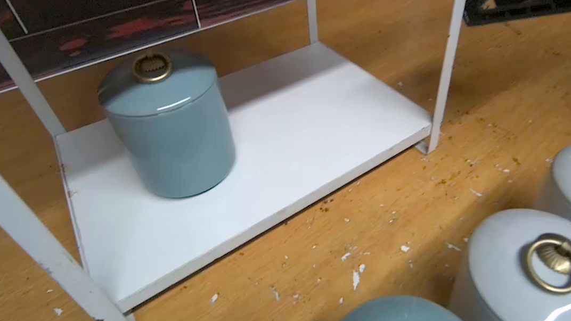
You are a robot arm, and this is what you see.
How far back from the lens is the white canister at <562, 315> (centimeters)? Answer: 15.3 centimeters
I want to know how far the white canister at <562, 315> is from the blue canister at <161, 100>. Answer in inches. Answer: 9.1 inches
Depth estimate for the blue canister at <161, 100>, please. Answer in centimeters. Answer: 21.6 centimeters
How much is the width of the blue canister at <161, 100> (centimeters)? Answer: 6.8 centimeters
